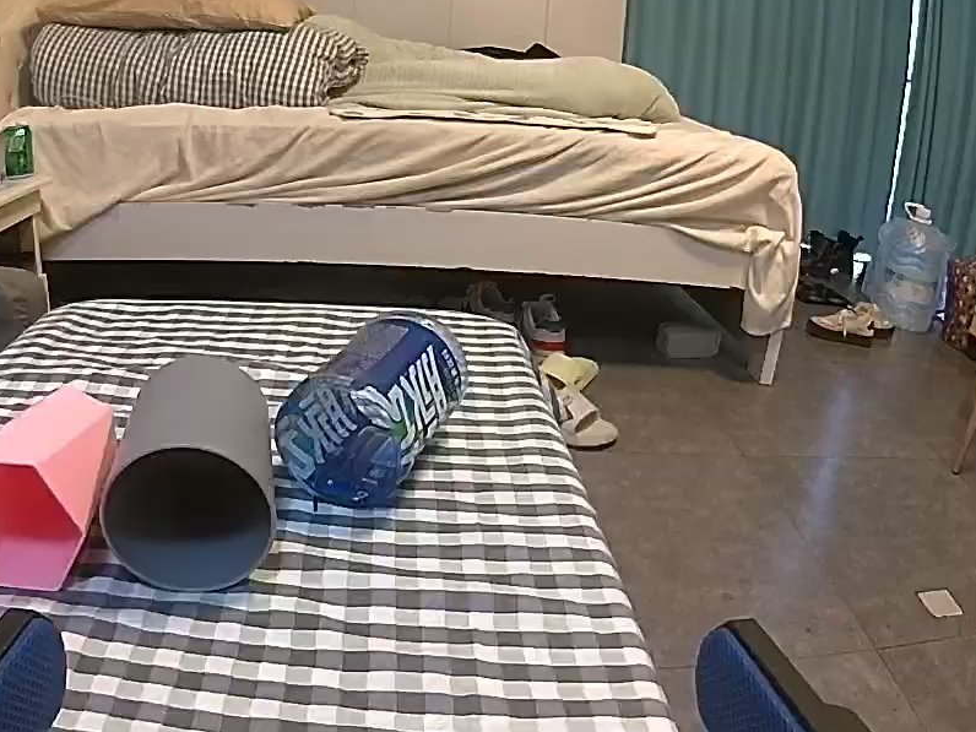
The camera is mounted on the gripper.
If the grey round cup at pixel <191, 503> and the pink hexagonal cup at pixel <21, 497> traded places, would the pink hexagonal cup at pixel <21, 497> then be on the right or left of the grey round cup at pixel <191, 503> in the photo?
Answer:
right
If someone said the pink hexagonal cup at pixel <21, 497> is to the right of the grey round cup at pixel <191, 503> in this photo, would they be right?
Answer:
no
